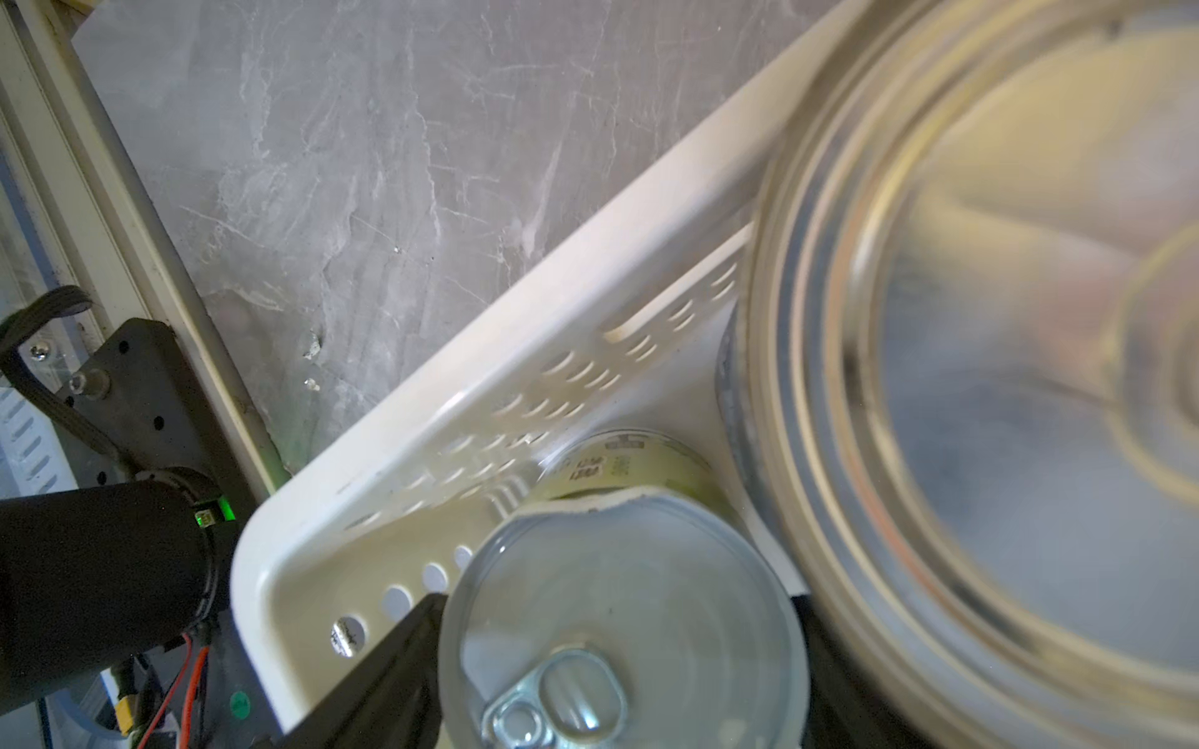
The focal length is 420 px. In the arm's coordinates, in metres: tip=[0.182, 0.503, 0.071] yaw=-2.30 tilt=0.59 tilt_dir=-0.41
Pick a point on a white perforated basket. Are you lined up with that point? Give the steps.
White perforated basket: at (522, 394)
Where the gripper would land: (648, 542)
Error right in the image ≈ -0.020 m
Error up in the image ≈ 0.046 m
Image right, in the arm's axes = (cos(yaw), sin(yaw)) = (cos(-2.30), sin(-2.30)) = (-0.666, -0.746)
Image up, in the arm's axes = (-sin(yaw), cos(yaw)) = (0.746, -0.666)
Move = error right * image right + error up * image up = -0.020 * (-0.666, -0.746) + 0.046 * (0.746, -0.666) = (0.048, -0.016) m
New position = tip + move = (0.182, 0.503) + (0.048, -0.016) = (0.230, 0.487) m
Length of the move = sqrt(0.048^2 + (-0.016)^2) = 0.051 m
Lined up (within 0.02 m)? 0.051 >= 0.02, so no
